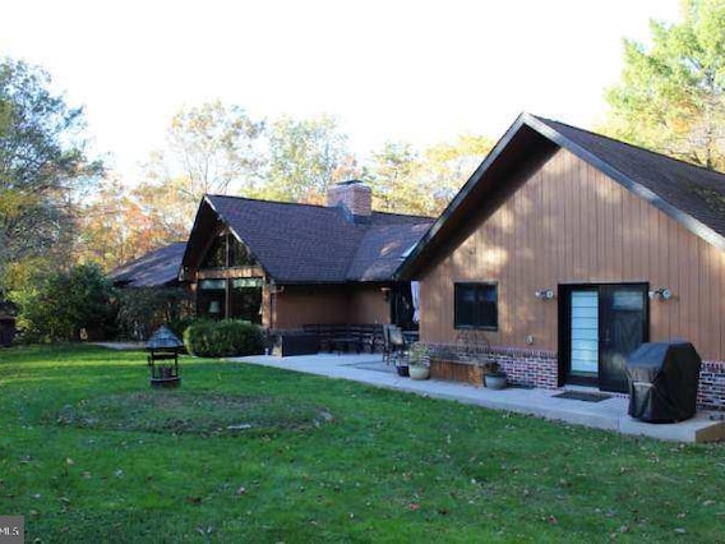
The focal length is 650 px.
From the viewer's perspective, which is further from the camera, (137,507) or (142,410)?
(142,410)

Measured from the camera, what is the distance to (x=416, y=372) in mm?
13411

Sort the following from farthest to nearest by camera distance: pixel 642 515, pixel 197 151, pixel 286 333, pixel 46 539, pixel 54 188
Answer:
pixel 197 151 > pixel 54 188 > pixel 286 333 > pixel 642 515 > pixel 46 539

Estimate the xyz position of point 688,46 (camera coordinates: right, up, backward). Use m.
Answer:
(14.01, 9.69, -28.32)

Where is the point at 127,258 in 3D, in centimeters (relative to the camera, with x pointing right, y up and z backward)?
(-1469, 84, -4011)

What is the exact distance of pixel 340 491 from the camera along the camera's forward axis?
20.3 ft

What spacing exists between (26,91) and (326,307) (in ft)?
42.9

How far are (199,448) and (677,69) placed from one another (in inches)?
1103

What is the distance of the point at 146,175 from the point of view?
131ft

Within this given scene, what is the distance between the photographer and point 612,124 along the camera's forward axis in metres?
29.9

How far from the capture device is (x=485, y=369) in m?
12.6

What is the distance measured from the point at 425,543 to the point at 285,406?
206 inches

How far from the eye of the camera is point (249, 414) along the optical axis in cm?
925

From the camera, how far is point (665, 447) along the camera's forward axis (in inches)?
322

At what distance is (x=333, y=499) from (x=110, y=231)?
107 ft

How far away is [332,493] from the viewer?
6.11 meters

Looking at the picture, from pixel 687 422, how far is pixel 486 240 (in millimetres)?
5318

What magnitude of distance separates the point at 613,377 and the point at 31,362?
14.8 metres

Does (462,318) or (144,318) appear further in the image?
(144,318)

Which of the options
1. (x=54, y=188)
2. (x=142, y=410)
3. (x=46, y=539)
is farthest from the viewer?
(x=54, y=188)

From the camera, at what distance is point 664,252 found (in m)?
10.5

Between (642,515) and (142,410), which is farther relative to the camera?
(142,410)

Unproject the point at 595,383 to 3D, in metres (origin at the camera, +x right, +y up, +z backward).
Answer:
(4.15, -1.99, -11.69)
